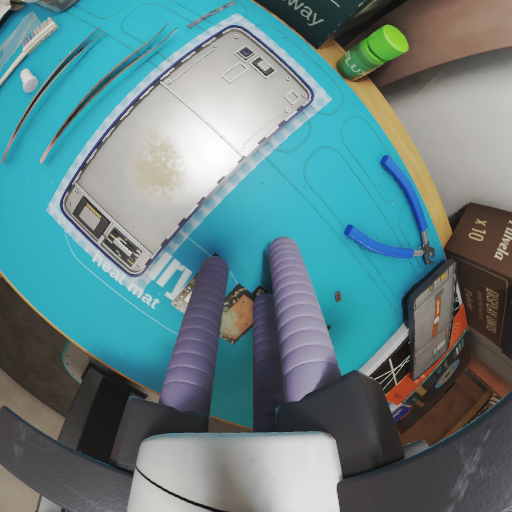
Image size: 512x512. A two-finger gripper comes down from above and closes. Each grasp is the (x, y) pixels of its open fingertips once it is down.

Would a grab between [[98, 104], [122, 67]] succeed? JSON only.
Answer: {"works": false, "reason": "too_narrow"}

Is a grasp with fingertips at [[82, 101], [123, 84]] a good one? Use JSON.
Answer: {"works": false, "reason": "too_narrow"}

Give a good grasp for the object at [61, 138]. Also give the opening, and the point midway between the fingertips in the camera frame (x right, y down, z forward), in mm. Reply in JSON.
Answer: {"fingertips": [[90, 81], [114, 105]], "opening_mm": 31, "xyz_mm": [-96, -102, 93]}

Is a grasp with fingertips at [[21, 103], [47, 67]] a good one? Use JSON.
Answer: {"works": true}

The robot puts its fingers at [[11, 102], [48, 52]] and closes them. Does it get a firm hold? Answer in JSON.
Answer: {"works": true}

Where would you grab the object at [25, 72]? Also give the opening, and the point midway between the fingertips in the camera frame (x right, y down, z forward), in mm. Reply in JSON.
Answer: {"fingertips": [[16, 99], [43, 62]], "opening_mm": 35, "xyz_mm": [-169, -130, 68]}

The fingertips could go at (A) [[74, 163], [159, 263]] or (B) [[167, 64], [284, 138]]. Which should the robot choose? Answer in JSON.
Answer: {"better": "B", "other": "off_balance"}

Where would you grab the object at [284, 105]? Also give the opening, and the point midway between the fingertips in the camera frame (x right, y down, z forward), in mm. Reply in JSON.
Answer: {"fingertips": [[130, 97], [232, 190]], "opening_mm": 90, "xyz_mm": [-45, -67, 115]}

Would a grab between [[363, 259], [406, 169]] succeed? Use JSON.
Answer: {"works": true}

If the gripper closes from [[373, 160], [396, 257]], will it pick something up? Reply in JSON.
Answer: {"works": false, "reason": "slips"}

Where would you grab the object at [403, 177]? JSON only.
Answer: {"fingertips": [[383, 269], [422, 191]]}

